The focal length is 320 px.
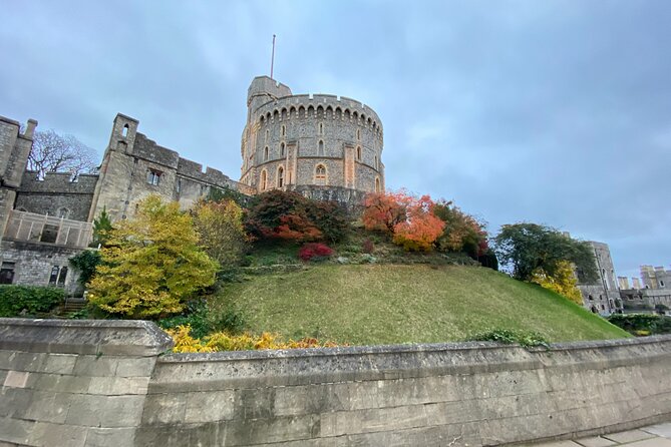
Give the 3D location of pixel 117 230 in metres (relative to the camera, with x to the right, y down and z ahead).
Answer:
(-10.37, 0.31, 15.06)

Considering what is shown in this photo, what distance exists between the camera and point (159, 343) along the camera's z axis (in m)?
3.96

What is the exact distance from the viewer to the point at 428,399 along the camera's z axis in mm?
4508

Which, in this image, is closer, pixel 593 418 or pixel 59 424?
pixel 59 424

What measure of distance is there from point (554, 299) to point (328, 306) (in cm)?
1828

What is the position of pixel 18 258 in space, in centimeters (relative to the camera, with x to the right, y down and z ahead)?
(-1940, 212, 1936)

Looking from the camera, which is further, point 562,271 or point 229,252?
point 562,271

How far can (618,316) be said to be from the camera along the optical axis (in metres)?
36.8

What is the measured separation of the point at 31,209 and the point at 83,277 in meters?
12.2

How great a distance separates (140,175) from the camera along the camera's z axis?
2773 centimetres

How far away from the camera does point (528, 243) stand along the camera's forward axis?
87.9 ft

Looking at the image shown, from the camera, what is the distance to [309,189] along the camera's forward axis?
97.0ft

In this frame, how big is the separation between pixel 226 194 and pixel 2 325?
26.7 metres

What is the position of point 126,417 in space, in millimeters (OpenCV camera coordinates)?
(-2406, 2238, 3646)

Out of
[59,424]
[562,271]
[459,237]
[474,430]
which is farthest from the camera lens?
[562,271]

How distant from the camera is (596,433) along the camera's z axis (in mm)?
5238

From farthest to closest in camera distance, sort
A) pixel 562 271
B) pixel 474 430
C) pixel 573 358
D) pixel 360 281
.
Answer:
1. pixel 562 271
2. pixel 360 281
3. pixel 573 358
4. pixel 474 430

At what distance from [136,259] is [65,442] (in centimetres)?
1156

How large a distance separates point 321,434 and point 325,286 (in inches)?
544

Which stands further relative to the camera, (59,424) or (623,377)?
(623,377)

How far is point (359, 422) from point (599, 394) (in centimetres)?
460

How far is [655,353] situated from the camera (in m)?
6.72

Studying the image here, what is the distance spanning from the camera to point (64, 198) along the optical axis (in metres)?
25.7
